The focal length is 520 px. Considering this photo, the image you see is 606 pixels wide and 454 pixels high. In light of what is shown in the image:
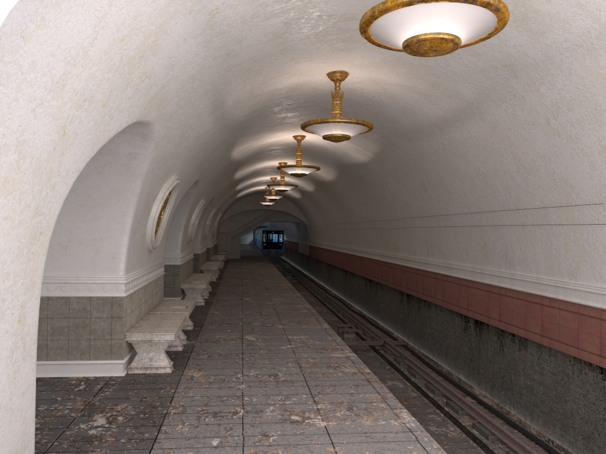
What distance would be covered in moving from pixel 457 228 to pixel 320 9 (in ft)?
19.8

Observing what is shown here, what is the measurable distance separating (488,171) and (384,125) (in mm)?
2276

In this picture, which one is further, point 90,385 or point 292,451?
point 90,385

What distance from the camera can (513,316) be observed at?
26.4 ft

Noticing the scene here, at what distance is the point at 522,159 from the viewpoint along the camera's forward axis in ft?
22.7

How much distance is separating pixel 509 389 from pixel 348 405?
13.3 feet

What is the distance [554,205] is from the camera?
673cm

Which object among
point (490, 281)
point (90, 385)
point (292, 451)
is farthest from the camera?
point (490, 281)

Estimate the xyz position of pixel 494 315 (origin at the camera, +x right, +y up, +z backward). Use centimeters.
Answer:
(315, -147, -865)

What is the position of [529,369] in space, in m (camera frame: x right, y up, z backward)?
(3.35, -2.10, -7.75)

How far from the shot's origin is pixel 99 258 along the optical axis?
643 cm

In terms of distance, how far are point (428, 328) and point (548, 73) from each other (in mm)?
7722

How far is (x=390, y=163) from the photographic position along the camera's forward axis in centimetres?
1140

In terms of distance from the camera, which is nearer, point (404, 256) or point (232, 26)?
point (232, 26)

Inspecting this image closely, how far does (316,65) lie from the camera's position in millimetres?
6853

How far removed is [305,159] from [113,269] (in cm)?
996

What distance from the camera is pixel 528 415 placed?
7.76 metres

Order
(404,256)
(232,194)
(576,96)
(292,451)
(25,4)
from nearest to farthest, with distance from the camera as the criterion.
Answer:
(25,4), (292,451), (576,96), (404,256), (232,194)

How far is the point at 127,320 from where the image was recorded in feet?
21.9

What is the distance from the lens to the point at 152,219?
7547 millimetres

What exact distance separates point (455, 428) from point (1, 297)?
685cm

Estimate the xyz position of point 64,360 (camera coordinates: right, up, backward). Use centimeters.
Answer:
(-290, -163, -637)

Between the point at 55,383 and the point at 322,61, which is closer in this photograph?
the point at 55,383
